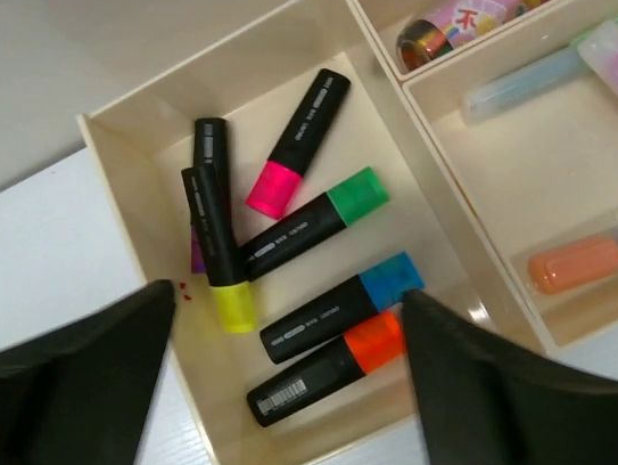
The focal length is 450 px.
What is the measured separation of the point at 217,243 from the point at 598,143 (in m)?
0.243

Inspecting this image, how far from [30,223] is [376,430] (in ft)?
0.943

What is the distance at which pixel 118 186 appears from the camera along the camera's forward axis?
25.4cm

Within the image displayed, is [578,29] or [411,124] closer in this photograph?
[411,124]

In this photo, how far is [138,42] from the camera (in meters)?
0.267

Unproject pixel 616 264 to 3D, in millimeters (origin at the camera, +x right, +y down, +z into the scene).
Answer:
(171, 18, 248)

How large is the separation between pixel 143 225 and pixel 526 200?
23.2 cm

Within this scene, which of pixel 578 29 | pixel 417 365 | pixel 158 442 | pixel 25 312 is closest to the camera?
pixel 417 365

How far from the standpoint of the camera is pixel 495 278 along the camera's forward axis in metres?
0.221

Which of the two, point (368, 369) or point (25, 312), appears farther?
point (25, 312)

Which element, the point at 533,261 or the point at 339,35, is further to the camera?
the point at 339,35

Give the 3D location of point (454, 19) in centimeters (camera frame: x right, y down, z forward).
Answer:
(8.2, -12.0, 25.5)

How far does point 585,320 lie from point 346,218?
13.8cm

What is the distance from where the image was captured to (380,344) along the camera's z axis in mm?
262

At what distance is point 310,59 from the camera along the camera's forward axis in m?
0.301

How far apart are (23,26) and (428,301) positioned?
0.778 ft

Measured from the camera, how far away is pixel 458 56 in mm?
230

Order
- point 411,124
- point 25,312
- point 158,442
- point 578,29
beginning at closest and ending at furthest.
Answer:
point 411,124 < point 578,29 < point 158,442 < point 25,312

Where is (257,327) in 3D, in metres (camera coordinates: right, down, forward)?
(-0.033, 0.062, 0.290)

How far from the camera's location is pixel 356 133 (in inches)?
11.81

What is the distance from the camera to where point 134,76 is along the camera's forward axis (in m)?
0.293

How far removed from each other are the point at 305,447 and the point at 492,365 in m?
0.188

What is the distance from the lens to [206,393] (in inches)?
9.12
